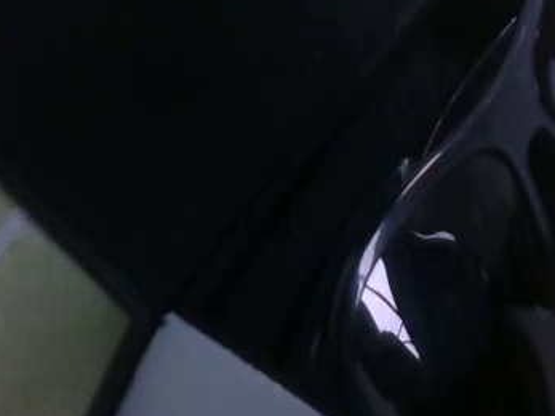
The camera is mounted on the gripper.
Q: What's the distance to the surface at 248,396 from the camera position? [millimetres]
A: 117 millimetres.
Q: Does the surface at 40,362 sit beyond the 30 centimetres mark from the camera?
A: No.
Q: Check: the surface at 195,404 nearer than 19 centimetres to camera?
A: Yes.
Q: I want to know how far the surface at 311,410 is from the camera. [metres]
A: 0.114 metres.
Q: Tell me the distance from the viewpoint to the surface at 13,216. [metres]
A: 0.161 metres.
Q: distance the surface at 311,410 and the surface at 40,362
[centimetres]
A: 5.1 centimetres.
